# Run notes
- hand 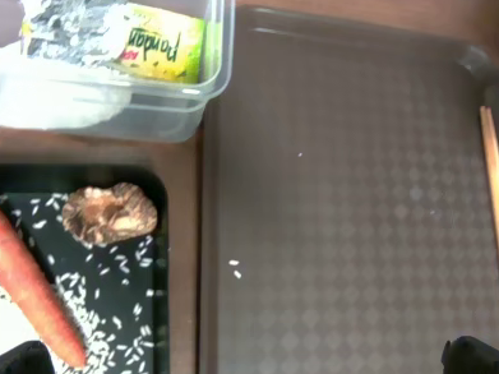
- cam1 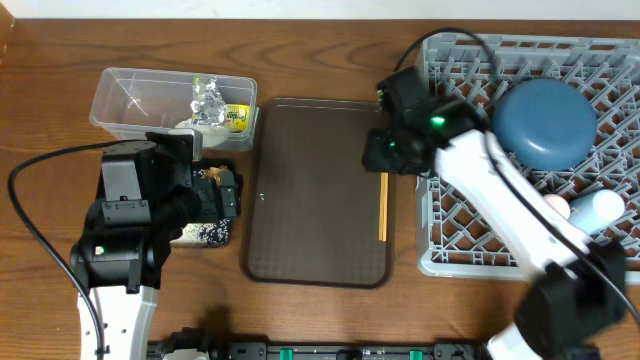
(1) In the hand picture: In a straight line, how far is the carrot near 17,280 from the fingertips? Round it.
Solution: Distance from the claw tips to the carrot near 17,280 is estimated at 23 centimeters.
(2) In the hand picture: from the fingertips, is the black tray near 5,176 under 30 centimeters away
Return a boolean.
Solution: True
